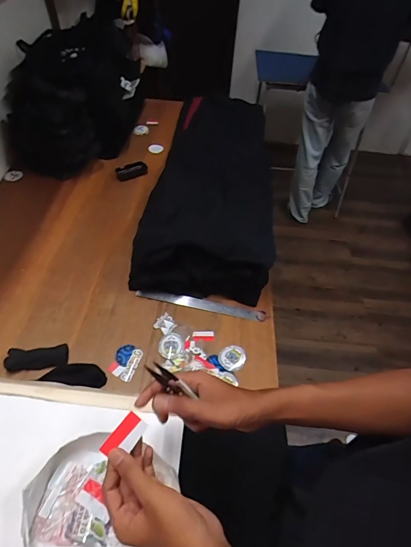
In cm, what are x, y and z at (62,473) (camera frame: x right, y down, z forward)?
(-20.3, 28.5, 48.9)

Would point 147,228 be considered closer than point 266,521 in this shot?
No

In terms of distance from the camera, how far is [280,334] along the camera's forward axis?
175.3cm

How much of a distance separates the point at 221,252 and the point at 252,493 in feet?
1.62

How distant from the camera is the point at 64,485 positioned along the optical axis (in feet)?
1.57

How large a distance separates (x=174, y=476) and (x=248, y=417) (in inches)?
7.08

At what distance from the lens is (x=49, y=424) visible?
539 mm

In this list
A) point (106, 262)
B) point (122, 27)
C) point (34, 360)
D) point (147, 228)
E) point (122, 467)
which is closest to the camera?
point (122, 467)

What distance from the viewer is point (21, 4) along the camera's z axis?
120.2cm

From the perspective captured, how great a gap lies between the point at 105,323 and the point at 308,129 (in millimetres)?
1535

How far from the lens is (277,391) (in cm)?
43.6

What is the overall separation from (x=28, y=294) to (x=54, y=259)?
11.9 cm

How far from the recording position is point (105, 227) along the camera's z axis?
3.370 feet

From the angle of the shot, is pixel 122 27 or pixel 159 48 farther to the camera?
pixel 159 48

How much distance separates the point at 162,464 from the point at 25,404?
0.785ft

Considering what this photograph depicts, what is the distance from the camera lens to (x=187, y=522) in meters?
0.34

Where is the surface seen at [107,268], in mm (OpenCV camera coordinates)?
(-269, -13, 946)

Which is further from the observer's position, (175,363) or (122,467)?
(175,363)

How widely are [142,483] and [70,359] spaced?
0.47 meters

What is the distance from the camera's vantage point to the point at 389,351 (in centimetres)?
176.2

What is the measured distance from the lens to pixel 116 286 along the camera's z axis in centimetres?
92.0

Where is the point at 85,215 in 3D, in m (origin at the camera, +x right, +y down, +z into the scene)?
(-0.360, -0.175, 1.039)

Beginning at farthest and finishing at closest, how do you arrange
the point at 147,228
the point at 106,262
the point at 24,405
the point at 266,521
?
1. the point at 106,262
2. the point at 147,228
3. the point at 266,521
4. the point at 24,405
